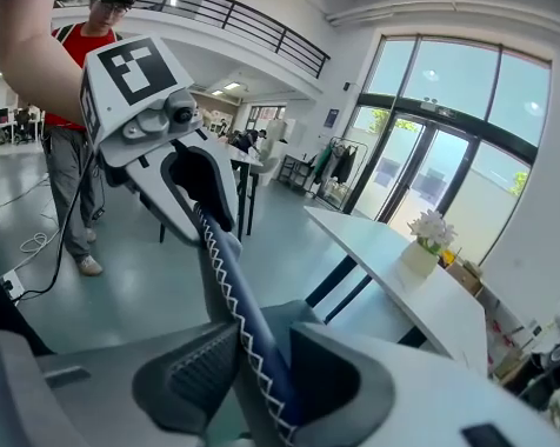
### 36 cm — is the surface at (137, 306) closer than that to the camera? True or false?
False

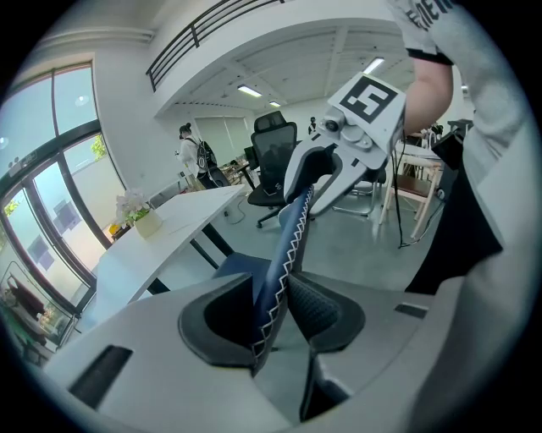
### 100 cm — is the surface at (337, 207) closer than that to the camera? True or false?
False

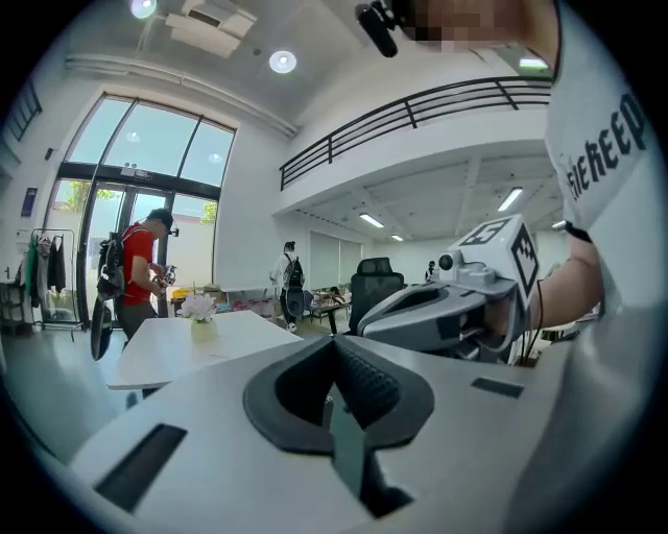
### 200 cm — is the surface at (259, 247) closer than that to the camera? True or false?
False

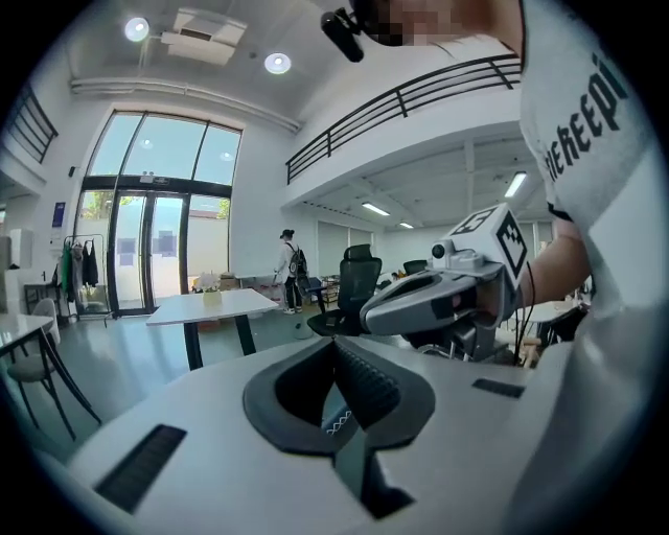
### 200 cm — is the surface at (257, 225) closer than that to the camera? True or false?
False

